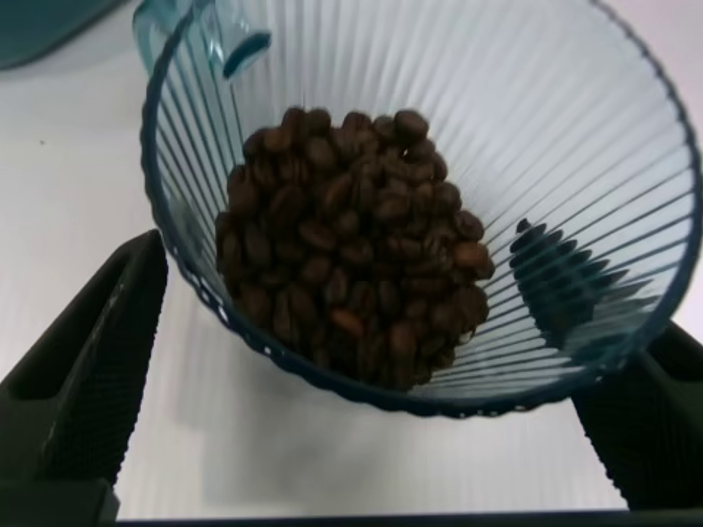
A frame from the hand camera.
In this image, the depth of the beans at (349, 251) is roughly 11.0 centimetres.
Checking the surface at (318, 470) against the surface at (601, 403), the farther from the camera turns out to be the surface at (318, 470).
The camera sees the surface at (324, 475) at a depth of 14.7 centimetres.
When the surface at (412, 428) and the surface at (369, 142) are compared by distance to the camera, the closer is the surface at (369, 142).
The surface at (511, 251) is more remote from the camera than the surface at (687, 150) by 4.0 centimetres.
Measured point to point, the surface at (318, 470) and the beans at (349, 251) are 7.7 centimetres apart.
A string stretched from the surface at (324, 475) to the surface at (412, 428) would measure 3.2 centimetres.
